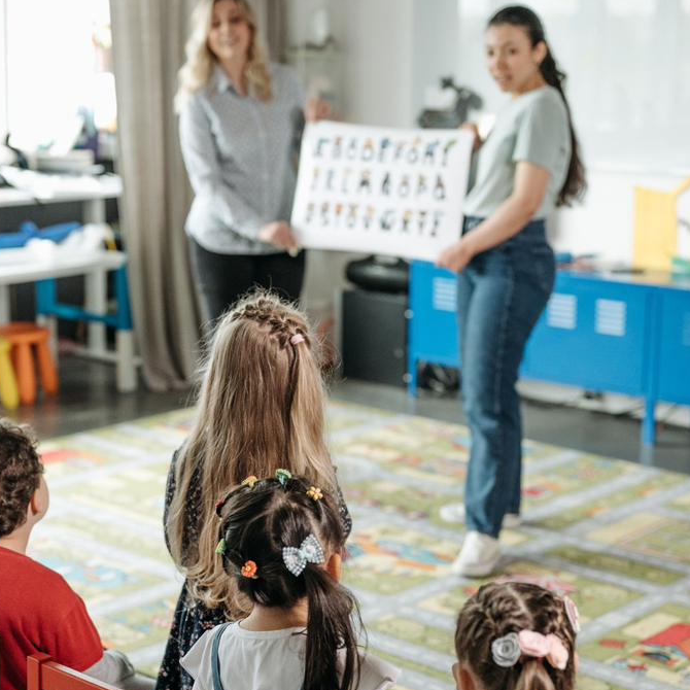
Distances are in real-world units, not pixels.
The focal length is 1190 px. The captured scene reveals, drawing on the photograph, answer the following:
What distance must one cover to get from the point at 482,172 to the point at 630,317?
5.24 ft

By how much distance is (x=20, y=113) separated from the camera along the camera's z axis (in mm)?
5902

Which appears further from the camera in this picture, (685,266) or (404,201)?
(685,266)

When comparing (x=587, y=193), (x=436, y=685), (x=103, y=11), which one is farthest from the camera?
(x=103, y=11)

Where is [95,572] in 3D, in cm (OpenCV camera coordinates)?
(-69, 62, 326)

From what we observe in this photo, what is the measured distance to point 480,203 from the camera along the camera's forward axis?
3.18 m

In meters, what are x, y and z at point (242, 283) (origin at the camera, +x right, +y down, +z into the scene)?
(-0.33, -0.20, 3.82)

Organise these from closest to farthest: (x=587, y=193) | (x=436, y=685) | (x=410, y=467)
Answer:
(x=436, y=685) → (x=410, y=467) → (x=587, y=193)

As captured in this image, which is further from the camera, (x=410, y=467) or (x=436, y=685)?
(x=410, y=467)

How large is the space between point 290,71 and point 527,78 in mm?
1047

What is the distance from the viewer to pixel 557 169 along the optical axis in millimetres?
3114

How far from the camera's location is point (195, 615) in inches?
77.4

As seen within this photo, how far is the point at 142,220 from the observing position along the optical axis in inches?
212

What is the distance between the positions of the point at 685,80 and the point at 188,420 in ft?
7.88

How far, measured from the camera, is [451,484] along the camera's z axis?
3996 mm

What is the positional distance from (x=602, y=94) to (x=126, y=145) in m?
2.08

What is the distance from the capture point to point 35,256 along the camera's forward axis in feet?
16.6

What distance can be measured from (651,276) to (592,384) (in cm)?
49

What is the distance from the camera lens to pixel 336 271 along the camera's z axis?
19.6 feet

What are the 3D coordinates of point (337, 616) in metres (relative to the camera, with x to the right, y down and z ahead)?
(-0.01, 0.33, 1.47)

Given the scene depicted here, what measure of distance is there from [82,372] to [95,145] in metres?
1.24

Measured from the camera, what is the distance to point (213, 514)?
1.87 meters

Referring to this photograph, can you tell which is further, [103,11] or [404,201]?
[103,11]
